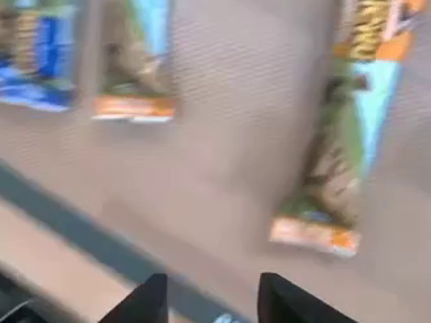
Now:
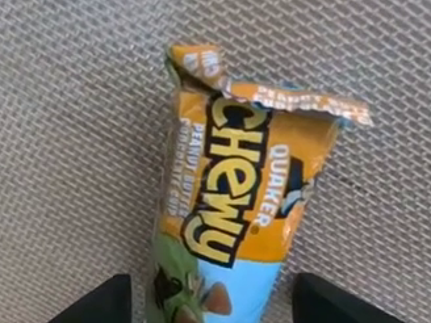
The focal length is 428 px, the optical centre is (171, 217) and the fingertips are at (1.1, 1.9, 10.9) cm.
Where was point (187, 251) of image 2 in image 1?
[347, 60]
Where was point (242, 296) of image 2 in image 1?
[380, 79]
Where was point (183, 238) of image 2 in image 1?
[346, 53]
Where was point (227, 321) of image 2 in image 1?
[371, 94]
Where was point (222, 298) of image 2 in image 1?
[368, 81]
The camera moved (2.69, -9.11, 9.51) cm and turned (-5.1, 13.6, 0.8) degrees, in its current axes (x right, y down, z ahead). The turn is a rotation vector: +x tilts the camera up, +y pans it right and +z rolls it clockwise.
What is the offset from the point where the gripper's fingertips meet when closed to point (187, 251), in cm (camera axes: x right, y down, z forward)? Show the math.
Same point in image 1: (347, 60)
Lens distortion: small
With the camera's turn undone = (347, 60) rotated by (5.1, -13.6, -0.8) degrees = (239, 25)
Disparity in y = 25 − 251 = -226 px
Pixels from centre = 25 − 217 = -192 px
Depth = (focal length × move down − pixels from centre × move ahead) / disparity = (428 × (-9.11) − (-192) × 9.51) / (-226) = (-3899.08 − (-1825.92)) / (-226) = -2073.16 / (-226) = 9.2 cm
Right of the camera = (x − centre x) × depth / focal length = (187 − 171) × 9.2 / 428 = 0.3 cm
Down from the camera = (y − centre y) × depth / focal length = (251 − 217) × 9.2 / 428 = 0.7 cm
Offset = (right, down, depth) − fingertips = (0.3, 0.7, 9.2) − (1.1, 1.9, 10.9) = (-0.8, -1.2, -1.7) cm
Between the fingers? maybe
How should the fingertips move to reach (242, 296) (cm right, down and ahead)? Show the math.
Same point in image 1: (380, 79)
Lens distortion: small
With the camera's turn undone = (380, 79) rotated by (5.1, -13.6, -0.8) degrees = (268, 47)
Disparity in y = 47 − 296 = -249 px
Pixels from centre = 47 − 217 = -170 px
Depth = (focal length × move down − pixels from centre × move ahead) / disparity = (428 × (-9.11) − (-170) × 9.51) / (-249) = (-3899.08 − (-1616.7)) / (-249) = -2282.38 / (-249) = 9.2 cm
Right of the camera = (x − centre x) × depth / focal length = (242 − 171) × 9.2 / 428 = 1.5 cm
Down from the camera = (y − centre y) × depth / focal length = (296 − 217) × 9.2 / 428 = 1.7 cm
Offset = (right, down, depth) − fingertips = (1.5, 1.7, 9.2) − (1.1, 1.9, 10.9) = (0.4, -0.2, -1.7) cm
Between the fingers? yes
